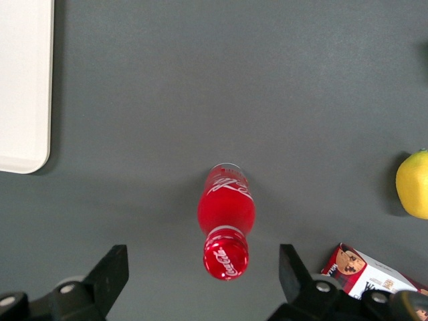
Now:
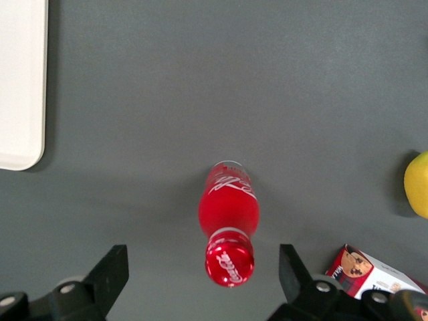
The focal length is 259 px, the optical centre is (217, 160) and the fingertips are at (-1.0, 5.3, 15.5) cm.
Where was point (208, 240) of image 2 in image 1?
[206, 237]
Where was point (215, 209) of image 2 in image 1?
[213, 209]
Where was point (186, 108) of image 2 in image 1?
[186, 112]
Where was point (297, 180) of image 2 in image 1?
[293, 181]
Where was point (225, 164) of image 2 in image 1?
[223, 167]
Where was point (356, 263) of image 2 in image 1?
[350, 260]
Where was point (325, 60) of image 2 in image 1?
[318, 66]
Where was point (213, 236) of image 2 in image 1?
[211, 233]
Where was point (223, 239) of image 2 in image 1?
[220, 235]
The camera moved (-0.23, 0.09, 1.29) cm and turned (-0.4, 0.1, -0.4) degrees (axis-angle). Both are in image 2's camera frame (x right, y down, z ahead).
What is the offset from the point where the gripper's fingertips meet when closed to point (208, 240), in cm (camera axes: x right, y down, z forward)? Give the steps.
Same point in image 1: (206, 237)
Lens distortion: small
With the camera's turn undone = (206, 237) rotated by (0.4, -0.1, 0.4) degrees = (205, 235)
Shift in y = 235 - 240 = -5 px, too small to triangulate
Depth ≈ 16.8 cm
Right of the camera = (x - centre x) × depth / focal length = (208 - 217) × 16.8 / 259 = -0.6 cm
Down from the camera = (y - centre y) × depth / focal length = (240 - 160) × 16.8 / 259 = 5.2 cm
Offset = (right, down, depth) - fingertips = (-0.6, 5.2, 16.8) - (-1.0, 5.3, 15.5) = (0.4, -0.1, 1.3) cm
Between the fingers? maybe
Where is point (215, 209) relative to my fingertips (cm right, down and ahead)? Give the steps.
Same point in image 1: (213, 209)
Lens distortion: small
With the camera's turn undone = (213, 209) rotated by (0.4, -0.1, 0.4) degrees = (212, 207)
Shift in x = 212 - 215 = -3 px, too small to triangulate
Depth ≈ 19.6 cm
Right of the camera = (x - centre x) × depth / focal length = (215 - 217) × 19.6 / 259 = -0.2 cm
Down from the camera = (y - centre y) × depth / focal length = (209 - 160) × 19.6 / 259 = 3.7 cm
Offset = (right, down, depth) - fingertips = (-0.2, 3.7, 19.6) - (-1.0, 5.3, 15.5) = (0.8, -1.6, 4.1) cm
Between the fingers? no
